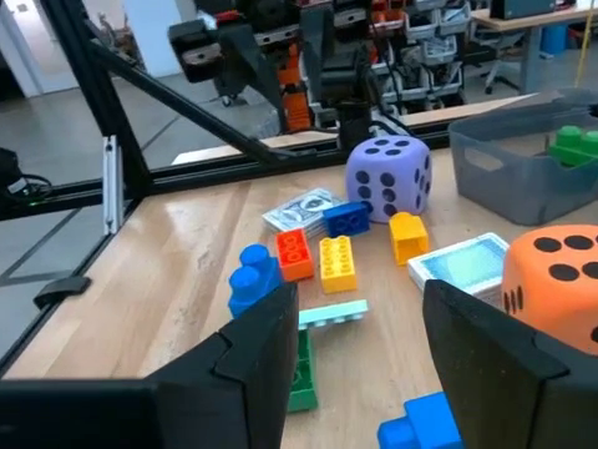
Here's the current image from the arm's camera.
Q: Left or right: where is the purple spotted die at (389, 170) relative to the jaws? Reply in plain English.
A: Measured against the claw, the purple spotted die at (389, 170) lies right.
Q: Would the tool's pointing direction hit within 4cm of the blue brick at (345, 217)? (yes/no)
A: no
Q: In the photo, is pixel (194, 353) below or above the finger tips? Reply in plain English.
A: In the photo, pixel (194, 353) is below the finger tips.
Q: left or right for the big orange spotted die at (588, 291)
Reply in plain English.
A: Relative to the end effector, the big orange spotted die at (588, 291) falls on the right.
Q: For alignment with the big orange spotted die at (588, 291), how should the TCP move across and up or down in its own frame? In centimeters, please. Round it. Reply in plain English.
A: The alignment correction needed for the big orange spotted die at (588, 291) in the gripper's own frame is 14cm right and 6cm down.
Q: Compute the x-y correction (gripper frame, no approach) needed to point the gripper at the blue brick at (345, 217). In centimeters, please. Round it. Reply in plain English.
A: The in-plane displacement from the gripper axis to the blue brick at (345, 217) amounts to 2cm right and 9cm down.
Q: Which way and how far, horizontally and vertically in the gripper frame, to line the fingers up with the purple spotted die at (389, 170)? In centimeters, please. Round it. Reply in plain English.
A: In the gripper's own frame, pointing the fingers straight at the purple spotted die at (389, 170) calls for a shift of 6cm right and 4cm down.
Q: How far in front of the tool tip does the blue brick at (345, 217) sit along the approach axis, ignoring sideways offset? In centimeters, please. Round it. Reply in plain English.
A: Projected onto the approach axis, the distance from the fingertips to the blue brick at (345, 217) comes to 33cm.
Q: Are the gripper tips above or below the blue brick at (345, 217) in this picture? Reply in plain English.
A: The gripper tips appear below the blue brick at (345, 217) in the picture.
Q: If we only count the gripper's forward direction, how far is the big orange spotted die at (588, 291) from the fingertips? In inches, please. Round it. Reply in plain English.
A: Along the gripper's pointing direction, the big orange spotted die at (588, 291) lies ahead of the fingertips by 4in.
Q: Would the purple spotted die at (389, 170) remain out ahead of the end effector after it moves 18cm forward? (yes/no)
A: yes
